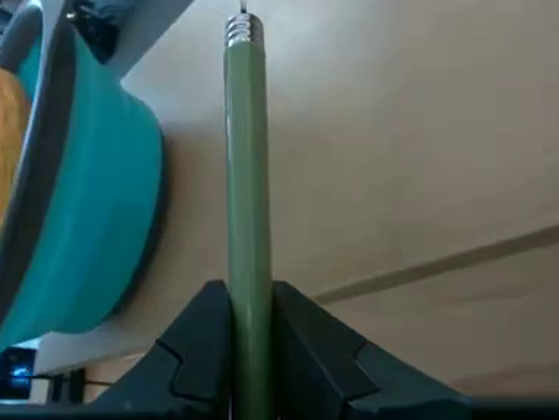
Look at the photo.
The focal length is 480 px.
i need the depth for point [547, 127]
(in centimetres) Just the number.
12.3
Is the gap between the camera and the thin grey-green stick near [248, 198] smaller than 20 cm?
yes
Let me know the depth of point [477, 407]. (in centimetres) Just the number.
3.8
